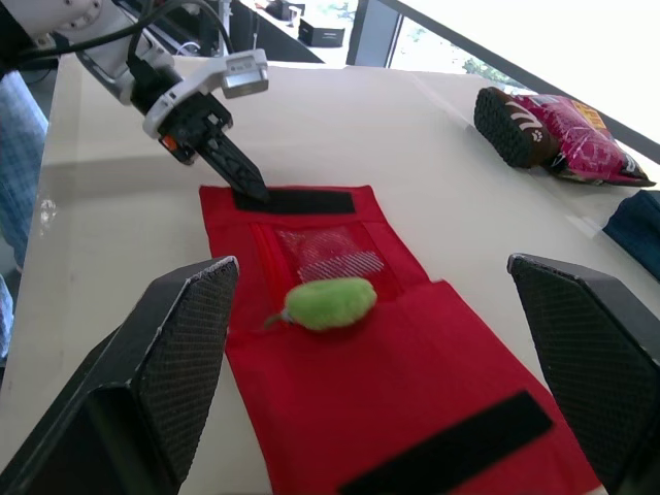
(1) Determine whether the fuzzy green toy at 322,304 is narrower than 2 cm. Yes or no?
Solution: No
(2) How far do you reckon the black velcro strip at 287,201 is from the fuzzy green toy at 322,304 in cm?
Solution: They're about 15.1 cm apart.
(3) Tell me: the fuzzy green toy at 322,304 or the black velcro strip at 287,201, which is nearer the camera?
Solution: The fuzzy green toy is nearer the lens.
(4) How much does the fuzzy green toy at 322,304 measure along its longest side in cm?
Solution: It's 7.0 cm long.
